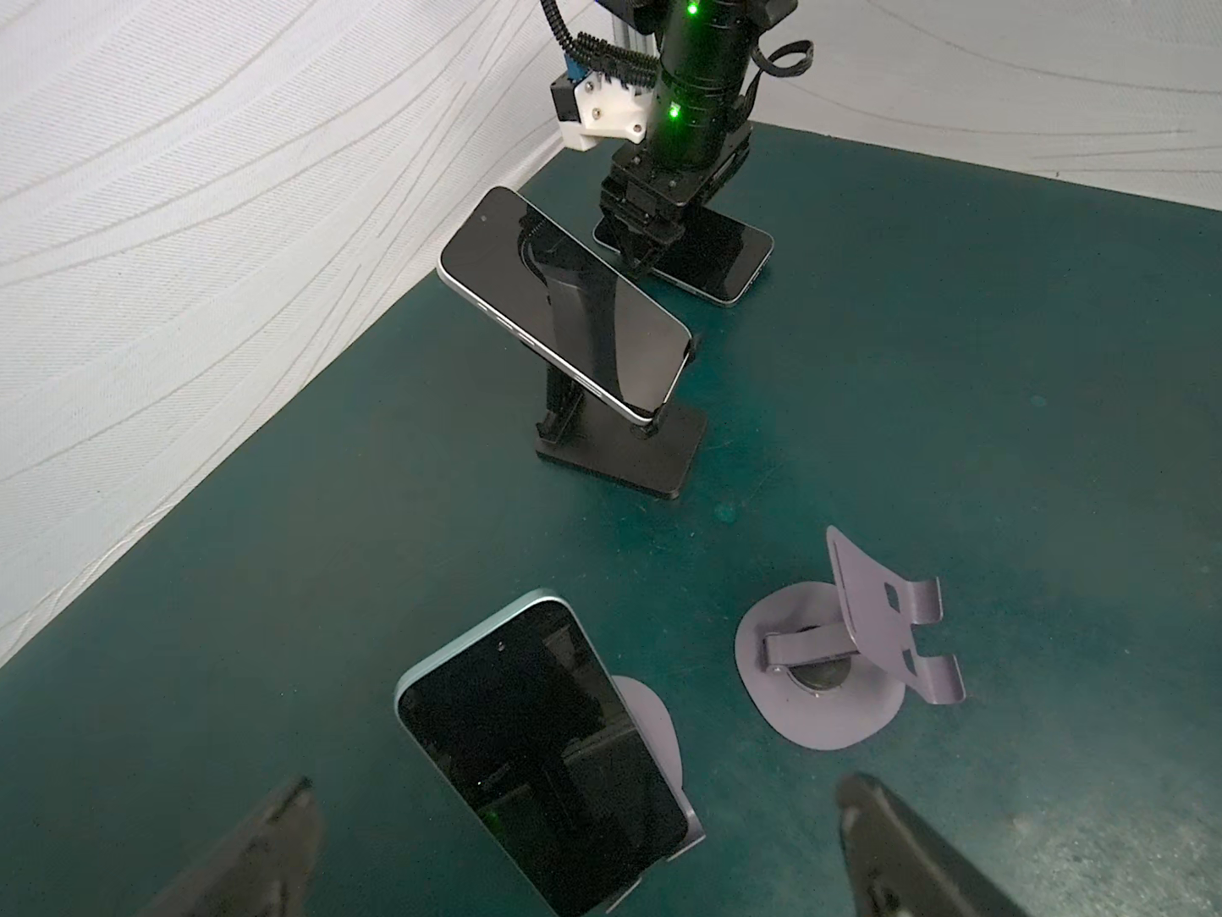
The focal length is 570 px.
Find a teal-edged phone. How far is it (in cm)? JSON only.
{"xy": [538, 756], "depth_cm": 22.1}
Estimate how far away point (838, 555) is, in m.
0.254
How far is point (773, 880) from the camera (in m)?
0.272
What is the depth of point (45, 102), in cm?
33.2
